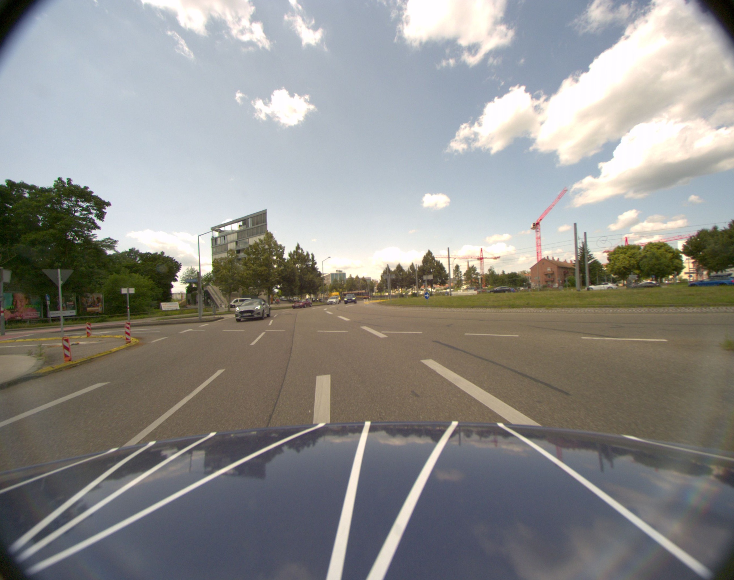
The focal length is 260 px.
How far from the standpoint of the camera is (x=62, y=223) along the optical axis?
25060 millimetres

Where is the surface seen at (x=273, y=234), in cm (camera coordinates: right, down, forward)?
(-1680, -1035, 4544)

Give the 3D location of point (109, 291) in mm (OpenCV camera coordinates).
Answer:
(-37272, -215, 37142)

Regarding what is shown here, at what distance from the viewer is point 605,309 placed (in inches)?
486

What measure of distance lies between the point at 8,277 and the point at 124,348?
1528 centimetres

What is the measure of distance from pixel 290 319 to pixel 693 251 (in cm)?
8188

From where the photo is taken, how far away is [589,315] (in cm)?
1120

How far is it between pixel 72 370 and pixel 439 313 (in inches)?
604

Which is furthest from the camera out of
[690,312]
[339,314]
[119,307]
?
[119,307]

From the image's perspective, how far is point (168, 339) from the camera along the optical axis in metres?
12.1

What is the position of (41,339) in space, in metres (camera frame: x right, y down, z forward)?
(-18.13, 2.58, 14.31)

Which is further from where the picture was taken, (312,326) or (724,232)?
(724,232)

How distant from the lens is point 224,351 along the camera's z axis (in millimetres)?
8387

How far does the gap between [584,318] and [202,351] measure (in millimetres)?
14688

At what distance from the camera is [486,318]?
12396 millimetres

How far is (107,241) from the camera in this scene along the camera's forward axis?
51291 mm

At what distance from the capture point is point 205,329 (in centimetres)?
1493

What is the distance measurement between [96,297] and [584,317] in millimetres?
50479

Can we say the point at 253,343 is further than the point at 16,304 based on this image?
No

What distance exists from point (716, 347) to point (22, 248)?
44850mm

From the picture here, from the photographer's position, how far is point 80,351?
10.00 m

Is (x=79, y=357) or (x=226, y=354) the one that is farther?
(x=79, y=357)

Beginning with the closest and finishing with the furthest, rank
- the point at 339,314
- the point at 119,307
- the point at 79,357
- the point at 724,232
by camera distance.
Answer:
the point at 79,357 < the point at 339,314 < the point at 119,307 < the point at 724,232
